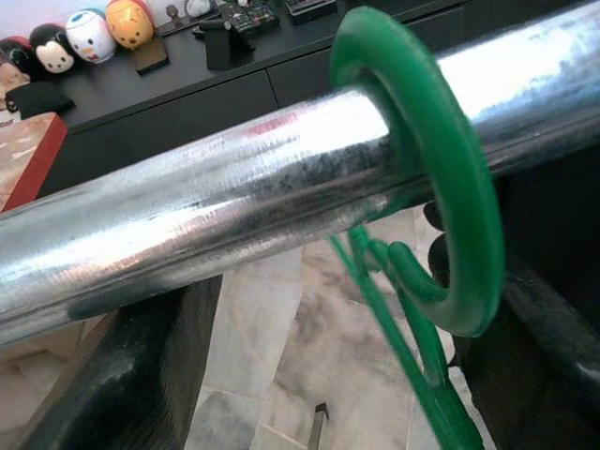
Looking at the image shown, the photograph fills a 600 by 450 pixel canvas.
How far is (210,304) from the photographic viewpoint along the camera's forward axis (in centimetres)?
8.9

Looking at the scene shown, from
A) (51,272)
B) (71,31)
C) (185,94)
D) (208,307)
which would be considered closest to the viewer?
(51,272)

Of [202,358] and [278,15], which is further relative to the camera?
[278,15]

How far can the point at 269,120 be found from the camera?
0.064m

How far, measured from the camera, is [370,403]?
78.6cm

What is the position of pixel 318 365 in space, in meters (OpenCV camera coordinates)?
(0.035, 0.319, 0.862)

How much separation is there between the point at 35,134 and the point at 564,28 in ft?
1.503

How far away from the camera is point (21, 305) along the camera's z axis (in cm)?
6.3

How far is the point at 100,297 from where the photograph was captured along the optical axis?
0.208 feet

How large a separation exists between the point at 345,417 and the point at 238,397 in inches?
9.72

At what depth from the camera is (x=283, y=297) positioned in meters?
0.995

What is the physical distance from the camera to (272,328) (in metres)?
0.946

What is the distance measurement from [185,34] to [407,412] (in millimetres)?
973

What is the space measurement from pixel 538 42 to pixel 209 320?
83 millimetres

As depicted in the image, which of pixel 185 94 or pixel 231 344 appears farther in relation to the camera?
pixel 231 344

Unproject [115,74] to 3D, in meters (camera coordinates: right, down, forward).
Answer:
(-0.421, -0.337, 0.856)

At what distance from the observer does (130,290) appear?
6.3 cm
